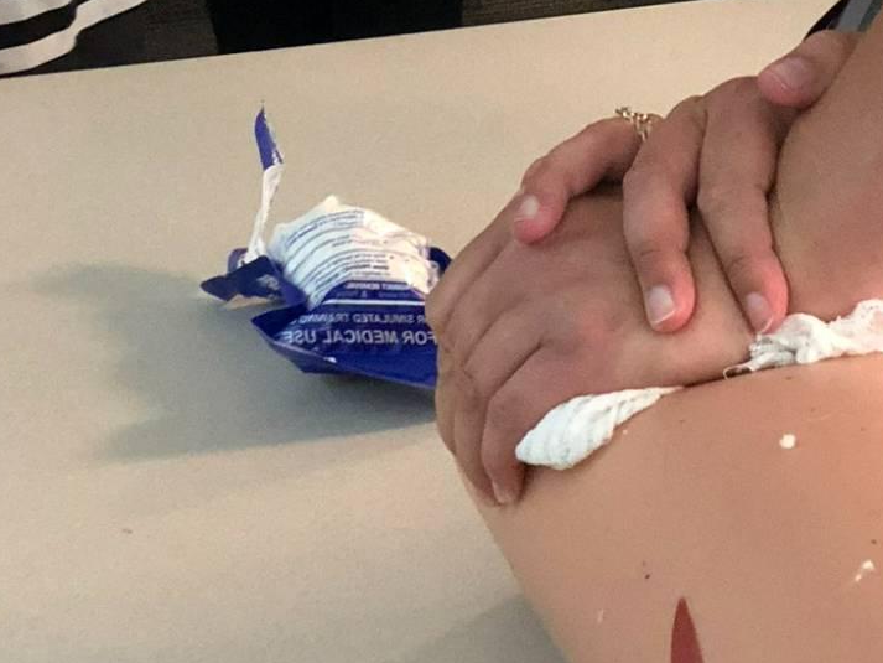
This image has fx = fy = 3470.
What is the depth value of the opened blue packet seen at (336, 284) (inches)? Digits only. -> 54.9
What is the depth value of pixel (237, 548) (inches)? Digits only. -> 51.7
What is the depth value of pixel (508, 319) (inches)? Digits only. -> 49.0
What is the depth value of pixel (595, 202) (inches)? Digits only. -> 50.9
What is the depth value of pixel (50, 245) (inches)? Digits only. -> 59.5
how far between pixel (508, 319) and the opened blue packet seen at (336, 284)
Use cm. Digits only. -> 17.1
